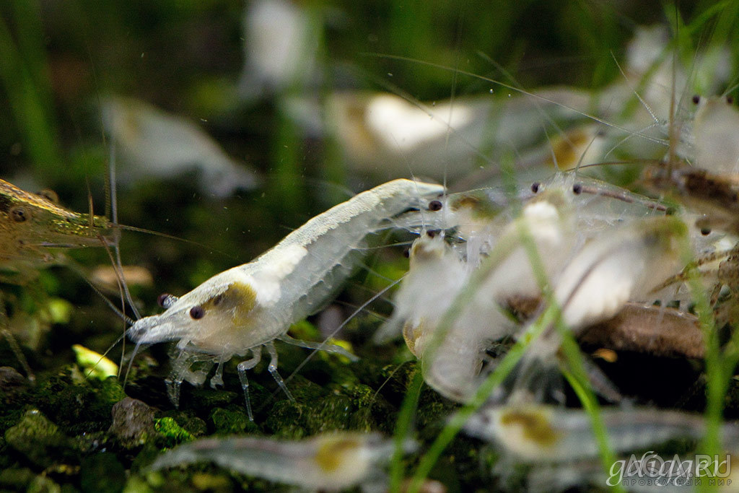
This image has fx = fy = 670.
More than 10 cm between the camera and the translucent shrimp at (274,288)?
nope

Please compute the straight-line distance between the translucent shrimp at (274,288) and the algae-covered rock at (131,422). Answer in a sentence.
The vector from the translucent shrimp at (274,288) to the algae-covered rock at (131,422) has a length of 1.3 cm.

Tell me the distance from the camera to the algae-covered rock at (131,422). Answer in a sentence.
The camera's distance to the algae-covered rock at (131,422) comes out to 4.0 cm.

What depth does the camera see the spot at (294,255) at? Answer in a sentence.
From the viewpoint of this photo, the spot at (294,255) is 4.9 cm away.

